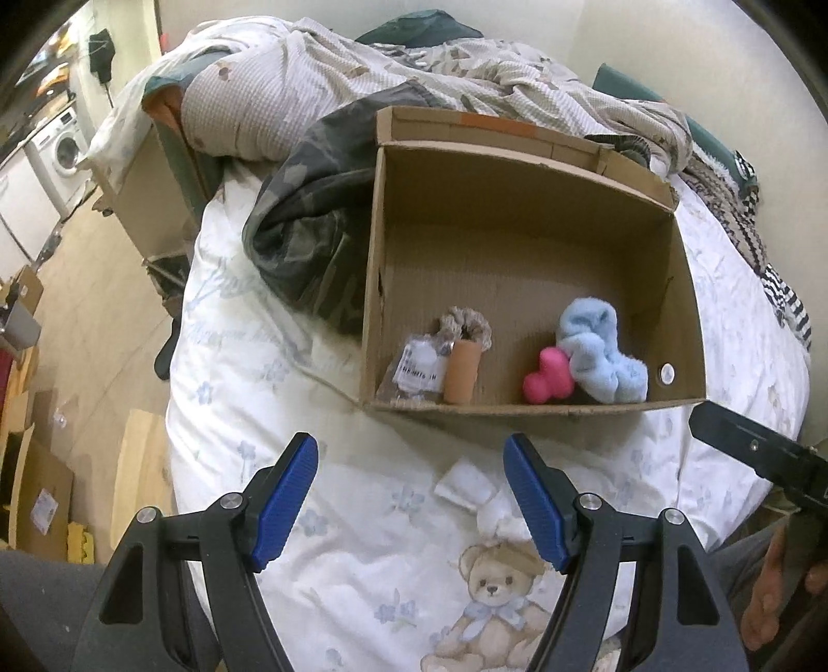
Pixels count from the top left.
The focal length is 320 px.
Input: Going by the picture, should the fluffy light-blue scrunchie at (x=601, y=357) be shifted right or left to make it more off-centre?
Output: right
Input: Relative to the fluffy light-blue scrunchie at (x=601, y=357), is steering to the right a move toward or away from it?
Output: toward
